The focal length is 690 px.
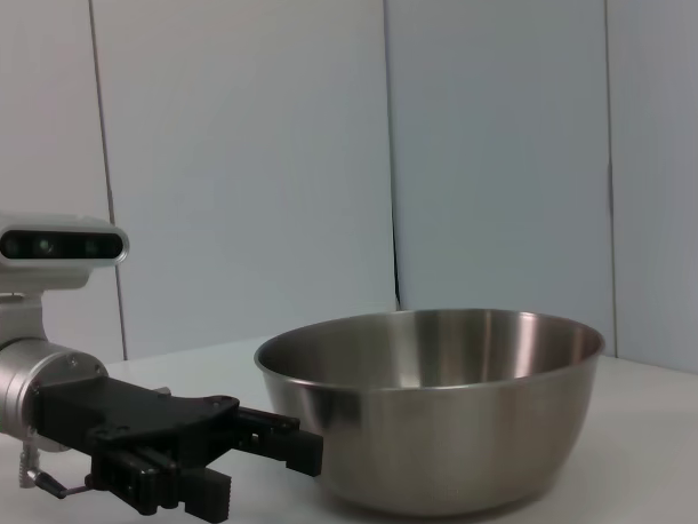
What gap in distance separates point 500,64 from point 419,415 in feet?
1.862

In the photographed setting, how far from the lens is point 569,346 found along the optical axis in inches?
18.60

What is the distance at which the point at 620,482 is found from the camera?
0.434 meters

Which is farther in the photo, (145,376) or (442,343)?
(145,376)

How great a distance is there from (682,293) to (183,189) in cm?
58.3

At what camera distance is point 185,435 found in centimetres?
32.7

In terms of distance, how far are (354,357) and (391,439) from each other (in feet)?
0.573

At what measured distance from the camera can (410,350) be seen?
0.552 m

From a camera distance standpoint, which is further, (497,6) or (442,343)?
(497,6)

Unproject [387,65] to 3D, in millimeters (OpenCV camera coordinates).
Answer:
(57, -287, 1017)

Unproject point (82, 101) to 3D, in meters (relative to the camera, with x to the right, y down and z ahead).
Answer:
(-0.309, -0.187, 0.816)

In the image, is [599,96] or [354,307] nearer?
[599,96]

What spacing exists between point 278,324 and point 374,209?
0.729ft

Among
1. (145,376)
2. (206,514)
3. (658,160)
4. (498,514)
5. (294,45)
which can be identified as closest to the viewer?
(206,514)

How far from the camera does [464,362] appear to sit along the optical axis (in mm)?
537

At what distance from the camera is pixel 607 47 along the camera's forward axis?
68.6cm

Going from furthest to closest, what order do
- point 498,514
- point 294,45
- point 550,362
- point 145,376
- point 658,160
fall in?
point 294,45 → point 145,376 → point 658,160 → point 550,362 → point 498,514

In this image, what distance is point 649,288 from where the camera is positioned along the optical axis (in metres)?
0.682

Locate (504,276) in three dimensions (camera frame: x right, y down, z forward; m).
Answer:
(0.194, 0.018, 0.861)

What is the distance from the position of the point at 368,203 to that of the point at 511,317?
52.5cm

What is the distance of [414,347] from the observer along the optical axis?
552mm

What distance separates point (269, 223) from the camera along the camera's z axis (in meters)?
0.942

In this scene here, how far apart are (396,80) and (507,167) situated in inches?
10.14
